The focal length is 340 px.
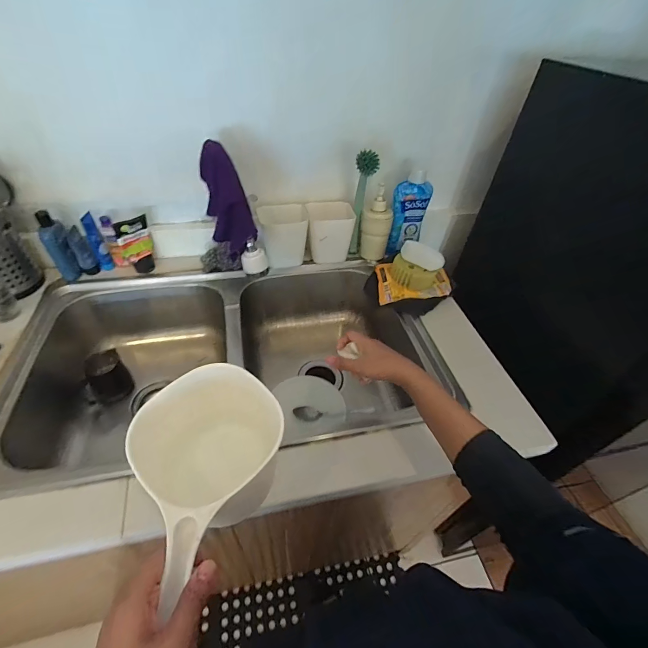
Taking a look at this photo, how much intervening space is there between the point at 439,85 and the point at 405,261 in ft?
1.30

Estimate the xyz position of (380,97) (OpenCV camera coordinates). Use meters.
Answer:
(0.129, -0.519, 0.756)

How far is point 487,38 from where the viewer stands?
0.68 m

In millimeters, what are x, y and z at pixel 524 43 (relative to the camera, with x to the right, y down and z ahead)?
(416, -583, 691)

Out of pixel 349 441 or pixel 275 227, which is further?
pixel 275 227

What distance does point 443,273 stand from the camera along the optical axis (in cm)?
79.9

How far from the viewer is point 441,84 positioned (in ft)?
2.45

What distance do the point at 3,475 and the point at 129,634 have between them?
448 millimetres

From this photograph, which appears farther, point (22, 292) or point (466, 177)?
point (466, 177)

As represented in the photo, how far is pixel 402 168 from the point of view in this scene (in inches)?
32.17

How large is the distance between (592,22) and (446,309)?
606mm

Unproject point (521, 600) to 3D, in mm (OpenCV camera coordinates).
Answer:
(211, 295, 376)

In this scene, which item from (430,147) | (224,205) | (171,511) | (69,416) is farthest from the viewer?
(430,147)

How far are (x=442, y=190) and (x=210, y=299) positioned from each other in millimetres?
700

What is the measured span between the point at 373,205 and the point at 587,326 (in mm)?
496

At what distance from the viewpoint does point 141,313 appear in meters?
0.81

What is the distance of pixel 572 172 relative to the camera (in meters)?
0.54

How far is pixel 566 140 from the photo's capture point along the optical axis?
0.55m

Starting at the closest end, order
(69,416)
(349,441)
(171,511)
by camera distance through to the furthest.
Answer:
1. (171,511)
2. (349,441)
3. (69,416)

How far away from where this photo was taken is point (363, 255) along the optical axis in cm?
88.3

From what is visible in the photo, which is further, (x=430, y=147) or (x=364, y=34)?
(x=430, y=147)

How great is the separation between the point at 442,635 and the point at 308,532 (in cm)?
34.9

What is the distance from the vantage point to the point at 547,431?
0.59 m
